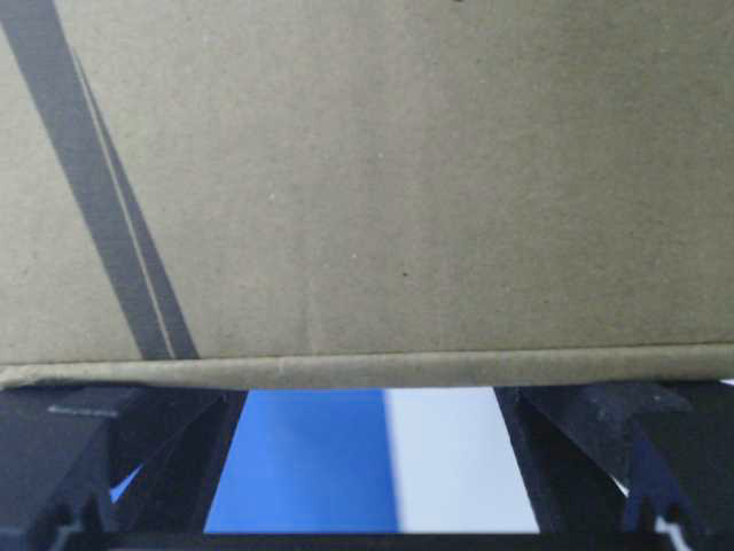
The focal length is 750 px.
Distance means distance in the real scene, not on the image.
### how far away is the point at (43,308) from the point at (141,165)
0.024 m

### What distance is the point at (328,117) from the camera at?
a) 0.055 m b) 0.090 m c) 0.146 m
b) 0.090 m

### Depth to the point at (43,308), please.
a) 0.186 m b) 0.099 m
b) 0.099 m

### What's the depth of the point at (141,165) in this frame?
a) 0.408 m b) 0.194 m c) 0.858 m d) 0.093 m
d) 0.093 m

